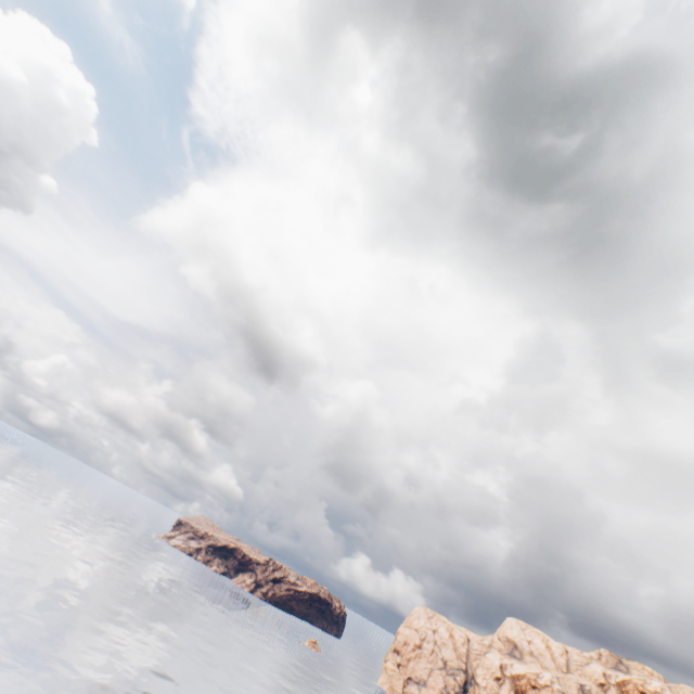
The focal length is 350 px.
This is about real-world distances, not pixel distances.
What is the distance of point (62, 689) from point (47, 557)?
45.2 metres

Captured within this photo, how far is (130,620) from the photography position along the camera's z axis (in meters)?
64.2

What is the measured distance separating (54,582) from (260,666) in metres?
46.1

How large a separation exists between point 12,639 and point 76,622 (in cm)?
1340

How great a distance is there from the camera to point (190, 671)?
57.8 meters

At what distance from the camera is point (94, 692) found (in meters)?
40.9

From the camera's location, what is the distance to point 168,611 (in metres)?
79.4

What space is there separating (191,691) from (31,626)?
24357 mm

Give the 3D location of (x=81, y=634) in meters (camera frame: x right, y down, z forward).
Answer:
(-39.09, 42.44, 51.16)

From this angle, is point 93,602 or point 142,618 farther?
point 142,618

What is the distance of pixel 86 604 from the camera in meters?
61.1

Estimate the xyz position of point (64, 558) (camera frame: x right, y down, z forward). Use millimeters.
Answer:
(-62072, 46584, 76250)

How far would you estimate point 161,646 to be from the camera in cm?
6075

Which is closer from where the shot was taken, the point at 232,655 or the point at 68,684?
the point at 68,684

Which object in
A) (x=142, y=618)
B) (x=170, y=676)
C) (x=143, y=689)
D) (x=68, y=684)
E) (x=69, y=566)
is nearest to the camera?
(x=68, y=684)

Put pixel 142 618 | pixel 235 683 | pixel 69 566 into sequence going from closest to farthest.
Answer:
pixel 235 683
pixel 142 618
pixel 69 566

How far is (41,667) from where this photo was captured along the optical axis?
4019cm

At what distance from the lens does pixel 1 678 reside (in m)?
35.6

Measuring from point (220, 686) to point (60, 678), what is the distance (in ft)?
94.4

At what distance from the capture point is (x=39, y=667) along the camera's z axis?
4000 cm

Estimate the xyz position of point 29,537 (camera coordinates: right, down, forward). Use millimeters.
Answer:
(-71011, 42607, 77688)

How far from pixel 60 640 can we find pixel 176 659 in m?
20.5

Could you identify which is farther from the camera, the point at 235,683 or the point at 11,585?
the point at 235,683
